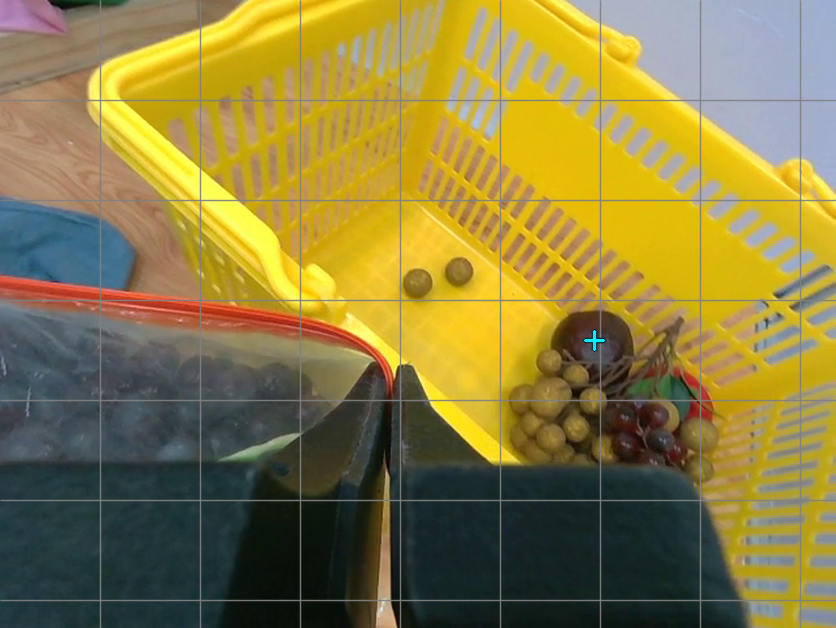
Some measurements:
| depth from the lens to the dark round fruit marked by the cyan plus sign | 0.45 m |
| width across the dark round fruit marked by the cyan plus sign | 0.07 m |
